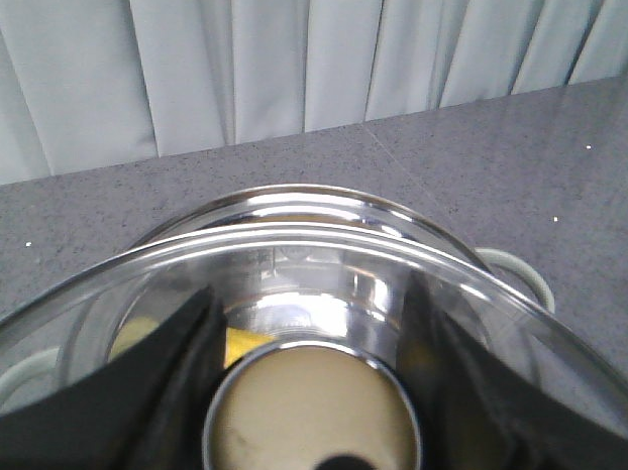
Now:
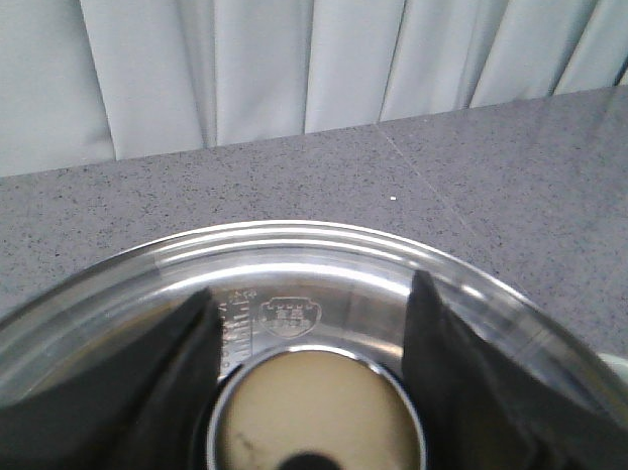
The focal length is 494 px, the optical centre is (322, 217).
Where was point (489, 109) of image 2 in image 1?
[455, 108]
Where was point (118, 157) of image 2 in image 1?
[160, 155]
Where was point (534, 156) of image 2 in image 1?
[489, 144]
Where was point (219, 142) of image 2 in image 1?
[237, 141]
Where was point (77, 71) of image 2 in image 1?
[132, 89]
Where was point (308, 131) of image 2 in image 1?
[307, 130]
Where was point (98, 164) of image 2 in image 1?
[145, 160]
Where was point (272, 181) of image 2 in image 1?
[279, 169]
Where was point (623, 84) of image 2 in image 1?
[571, 83]
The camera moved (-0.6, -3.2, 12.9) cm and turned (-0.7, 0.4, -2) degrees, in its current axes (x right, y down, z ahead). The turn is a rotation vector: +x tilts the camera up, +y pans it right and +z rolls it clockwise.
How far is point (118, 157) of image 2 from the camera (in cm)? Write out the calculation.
Match in image 1: (160, 155)
Lens distortion: small
Without the rotation = (160, 155) rotated by (0.7, -0.4, 2) degrees = (158, 143)
Parallax in x = 158 − 118 = 40 px
Pixels from centre = 158 − 322 = -164 px
Depth = (focal length × move right − pixels from centre × move ahead) / parallax = (494 × (-0.6) − (-164) × 12.9) / 40 = (-296.4 − (-2115.6)) / 40 = 1819.2 / 40 = 45.5 cm
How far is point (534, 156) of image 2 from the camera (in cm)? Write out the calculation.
Match in image 1: (489, 144)
Lens distortion: small
Without the rotation = (489, 144) rotated by (0.7, -0.4, 2) degrees = (488, 144)
Parallax in x = 488 − 534 = -46 px
Pixels from centre = 488 − 322 = 166 px
Depth = (focal length × move right − pixels from centre × move ahead) / parallax = (494 × (-0.6) − 166 × 12.9) / (-46) = (-296.4 − 2141.4) / (-46) = -2437.8 / (-46) = 53.0 cm
